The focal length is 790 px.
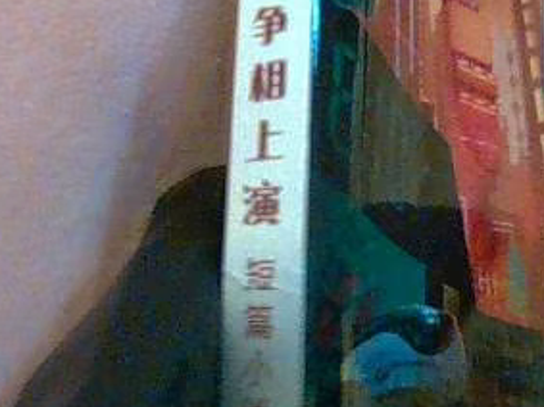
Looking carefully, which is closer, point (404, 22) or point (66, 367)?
point (66, 367)

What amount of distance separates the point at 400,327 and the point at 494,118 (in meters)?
0.04

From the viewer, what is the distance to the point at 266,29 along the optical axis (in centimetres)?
8.1

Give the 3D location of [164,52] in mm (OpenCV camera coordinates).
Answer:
(-13, -19, 96)

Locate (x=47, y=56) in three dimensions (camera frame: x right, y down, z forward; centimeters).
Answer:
(-2.5, -1.6, 8.8)

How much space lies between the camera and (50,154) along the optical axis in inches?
3.45

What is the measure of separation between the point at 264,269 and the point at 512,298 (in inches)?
1.85

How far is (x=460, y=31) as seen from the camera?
111 millimetres

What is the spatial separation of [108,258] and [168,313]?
0.083 feet

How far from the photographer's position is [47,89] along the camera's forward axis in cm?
8.8

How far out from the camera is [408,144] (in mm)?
94

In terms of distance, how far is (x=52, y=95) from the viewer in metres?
0.09

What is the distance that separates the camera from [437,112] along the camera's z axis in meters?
0.10

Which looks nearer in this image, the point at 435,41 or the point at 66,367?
the point at 66,367

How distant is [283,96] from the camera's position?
0.08m

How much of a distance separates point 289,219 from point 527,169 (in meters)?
0.06

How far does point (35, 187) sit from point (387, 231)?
0.04 meters

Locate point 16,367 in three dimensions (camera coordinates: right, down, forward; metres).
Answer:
(-0.026, 0.017, 0.084)

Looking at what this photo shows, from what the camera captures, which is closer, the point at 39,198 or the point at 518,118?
the point at 39,198

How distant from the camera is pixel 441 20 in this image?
0.11 m
